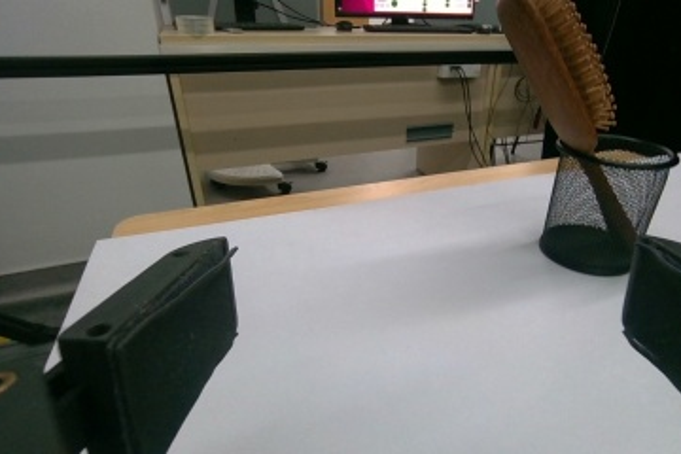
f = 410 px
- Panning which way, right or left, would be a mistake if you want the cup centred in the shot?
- left
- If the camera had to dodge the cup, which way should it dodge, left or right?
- left
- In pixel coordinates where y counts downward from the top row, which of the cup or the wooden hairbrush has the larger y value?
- the cup
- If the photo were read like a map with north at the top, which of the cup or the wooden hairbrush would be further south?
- the cup
